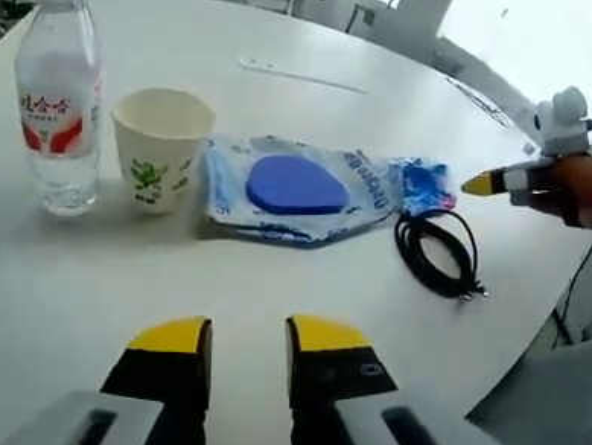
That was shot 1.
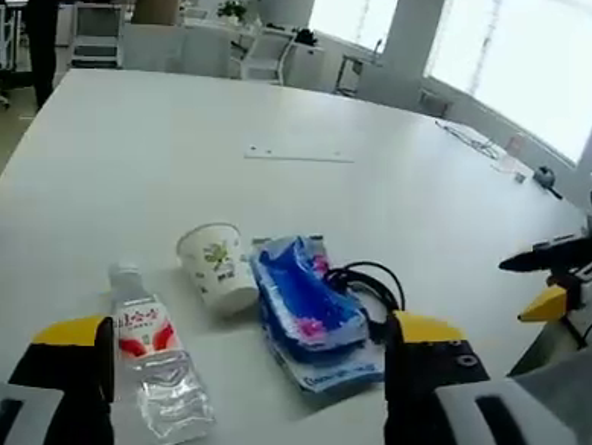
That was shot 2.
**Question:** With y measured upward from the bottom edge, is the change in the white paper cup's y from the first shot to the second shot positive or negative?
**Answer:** negative

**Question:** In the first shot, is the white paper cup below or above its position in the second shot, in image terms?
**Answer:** above

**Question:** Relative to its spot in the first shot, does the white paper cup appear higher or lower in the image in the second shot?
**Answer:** lower

